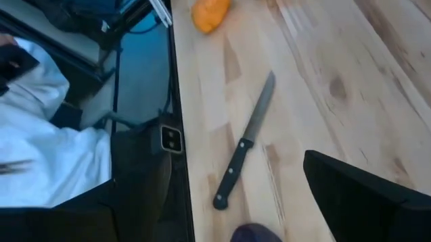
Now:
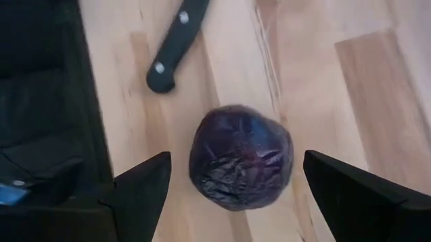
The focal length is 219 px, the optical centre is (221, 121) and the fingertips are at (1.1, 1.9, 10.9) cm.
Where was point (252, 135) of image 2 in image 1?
out of view
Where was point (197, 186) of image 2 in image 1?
out of view
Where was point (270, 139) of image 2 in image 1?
out of view
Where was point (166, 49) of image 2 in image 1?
[222, 187]
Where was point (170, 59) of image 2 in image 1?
[224, 193]
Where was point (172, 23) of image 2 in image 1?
[224, 174]
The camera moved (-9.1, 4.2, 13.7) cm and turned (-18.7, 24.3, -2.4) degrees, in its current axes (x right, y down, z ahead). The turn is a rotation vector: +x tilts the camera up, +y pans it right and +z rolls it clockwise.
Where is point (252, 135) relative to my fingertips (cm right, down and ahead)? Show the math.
In image 1: out of view, so can't triangulate
Depth ≈ 11.7 cm
Right of the camera = (x − centre x) × depth ÷ focal length = (252 − 221) × 11.7 ÷ 219 = 1.7 cm
Down from the camera = (y − centre y) × depth ÷ focal length = (135 − 121) × 11.7 ÷ 219 = 0.7 cm
From the fingertips = (right, down, depth) − fingertips = (1.7, 0.7, 11.7) − (1.1, 1.9, 10.9) = (0.6, -1.2, 0.8) cm
Would closing now pinch that exact spot? maybe
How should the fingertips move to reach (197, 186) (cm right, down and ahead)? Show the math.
In image 1: out of view, so can't triangulate
Depth ≈ 12.4 cm
Right of the camera = (x − centre x) × depth ÷ focal length = (197 − 221) × 12.4 ÷ 219 = -1.4 cm
Down from the camera = (y − centre y) × depth ÷ focal length = (186 − 121) × 12.4 ÷ 219 = 3.7 cm
From the fingertips = (right, down, depth) − fingertips = (-1.4, 3.7, 12.4) − (1.1, 1.9, 10.9) = (-2.5, 1.8, 1.5) cm
Would closing now pinch that exact spot? no
